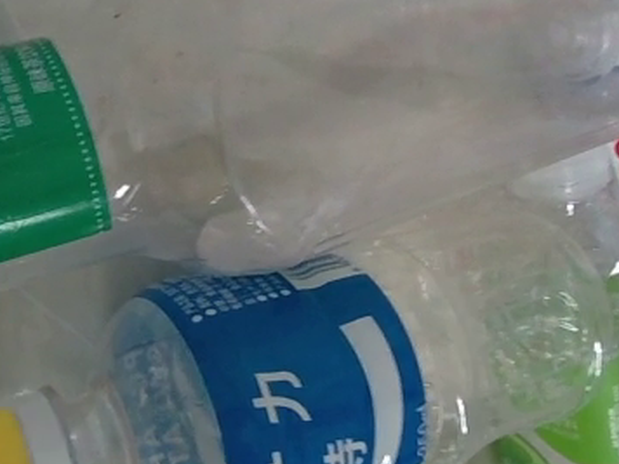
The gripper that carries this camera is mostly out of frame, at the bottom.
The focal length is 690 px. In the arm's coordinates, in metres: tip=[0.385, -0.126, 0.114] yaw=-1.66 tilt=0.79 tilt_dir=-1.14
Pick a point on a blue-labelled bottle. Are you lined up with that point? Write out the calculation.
Blue-labelled bottle: at (272, 414)
Where the gripper would land if lowered straight down: (215, 366)
Offset right in the image: about 0.007 m
Offset up in the image: about -0.008 m
Image right, in the arm's axes = (cos(yaw), sin(yaw)) = (cos(-1.66), sin(-1.66)) = (-0.089, -0.996)
Image up, in the arm's axes = (-sin(yaw), cos(yaw)) = (0.996, -0.089)
Move = offset right * image right + offset up * image up = 0.007 * (-0.089, -0.996) + (-0.008) * (0.996, -0.089) = (-0.009, -0.006) m
New position = tip + move = (0.385, -0.126) + (-0.009, -0.006) = (0.376, -0.132) m
Distance to move = sqrt((-0.009)^2 + (-0.006)^2) = 0.011 m
Lined up (within 0.02 m)? 0.011 < 0.02, so yes
